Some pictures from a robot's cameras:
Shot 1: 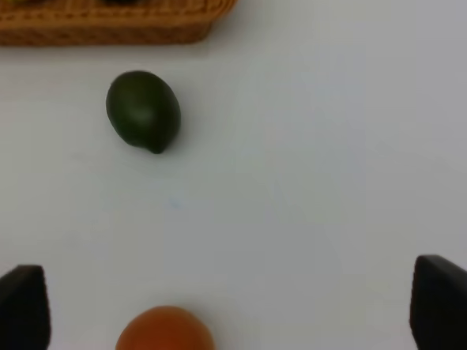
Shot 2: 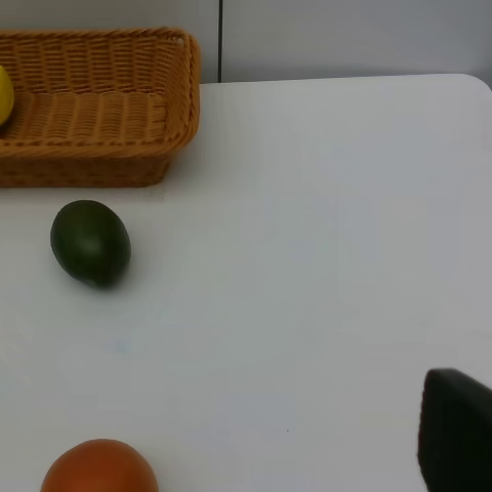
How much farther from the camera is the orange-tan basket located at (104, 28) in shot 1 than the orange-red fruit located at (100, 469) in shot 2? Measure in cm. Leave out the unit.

11.5

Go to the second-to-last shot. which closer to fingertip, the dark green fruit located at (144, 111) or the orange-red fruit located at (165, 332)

orange-red fruit

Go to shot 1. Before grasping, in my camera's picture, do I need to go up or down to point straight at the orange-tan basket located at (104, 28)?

up

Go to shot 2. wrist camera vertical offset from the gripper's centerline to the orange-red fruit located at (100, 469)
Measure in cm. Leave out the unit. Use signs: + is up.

-16.3

